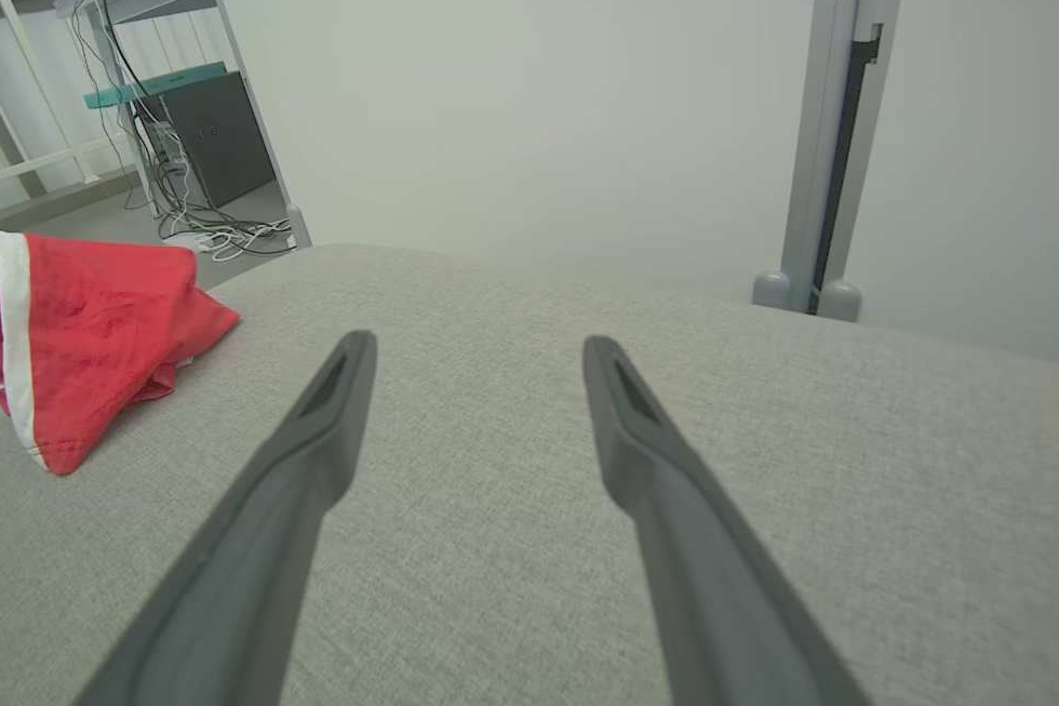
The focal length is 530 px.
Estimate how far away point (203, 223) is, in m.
2.081
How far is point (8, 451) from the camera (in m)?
0.343
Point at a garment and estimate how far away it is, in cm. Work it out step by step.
Position in the image: (83, 341)
Opposite edges: (9, 232), (150, 400)
Apparent size = √((150 − 9)² + (400 − 232)²) = 219 px
Real size ≈ 14.0 cm
Depth = focal length × real size / apparent size = 530 × 14.0 / 219 = 33.9 cm
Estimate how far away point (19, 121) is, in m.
2.612
